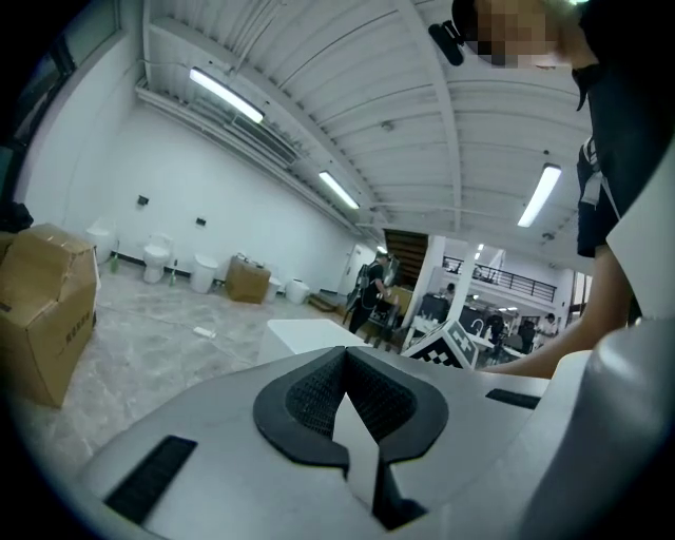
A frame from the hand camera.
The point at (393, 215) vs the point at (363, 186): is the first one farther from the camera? yes
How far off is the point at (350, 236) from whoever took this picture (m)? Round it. Roughly 5.5 meters.
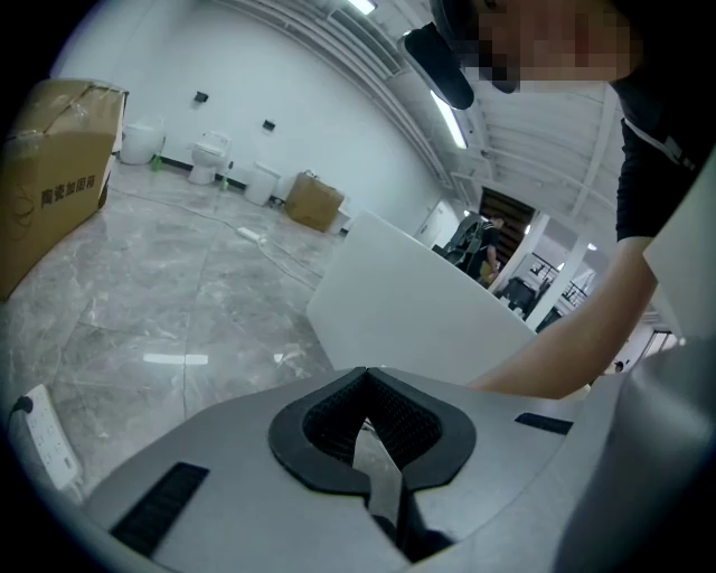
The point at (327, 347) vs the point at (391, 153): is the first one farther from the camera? no
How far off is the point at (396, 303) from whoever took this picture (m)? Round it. Roughly 0.5 meters.
